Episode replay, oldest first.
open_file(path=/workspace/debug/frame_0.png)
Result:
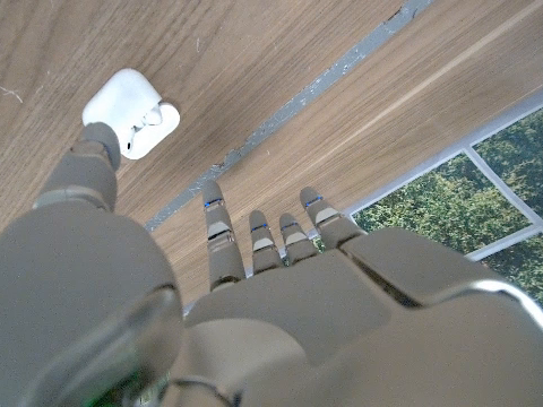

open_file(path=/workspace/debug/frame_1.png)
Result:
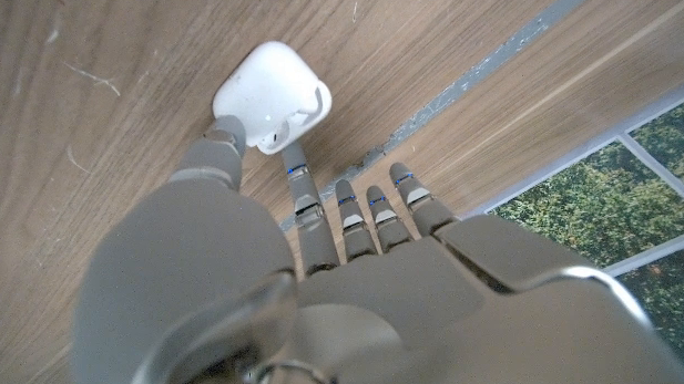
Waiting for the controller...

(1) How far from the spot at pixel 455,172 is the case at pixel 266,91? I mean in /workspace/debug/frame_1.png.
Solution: 242 mm
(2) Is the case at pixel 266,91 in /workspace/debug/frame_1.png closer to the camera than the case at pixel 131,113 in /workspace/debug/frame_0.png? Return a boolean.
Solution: true
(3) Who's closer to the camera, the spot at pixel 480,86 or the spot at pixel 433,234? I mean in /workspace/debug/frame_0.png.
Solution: the spot at pixel 480,86
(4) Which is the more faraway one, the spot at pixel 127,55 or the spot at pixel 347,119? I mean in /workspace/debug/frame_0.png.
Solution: the spot at pixel 347,119
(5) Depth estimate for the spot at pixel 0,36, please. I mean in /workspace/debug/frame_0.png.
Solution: 129 mm
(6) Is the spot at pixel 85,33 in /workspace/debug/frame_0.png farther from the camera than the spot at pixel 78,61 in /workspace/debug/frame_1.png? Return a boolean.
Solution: true
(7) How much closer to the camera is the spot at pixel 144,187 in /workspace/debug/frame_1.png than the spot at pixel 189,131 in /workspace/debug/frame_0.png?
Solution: 62 mm
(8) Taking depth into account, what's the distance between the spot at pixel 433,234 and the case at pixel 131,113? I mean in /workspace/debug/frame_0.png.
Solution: 425 mm
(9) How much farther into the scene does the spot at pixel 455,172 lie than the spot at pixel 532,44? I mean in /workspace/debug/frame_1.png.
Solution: 99 mm
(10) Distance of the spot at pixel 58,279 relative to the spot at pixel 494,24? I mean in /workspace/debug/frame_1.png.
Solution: 384 mm
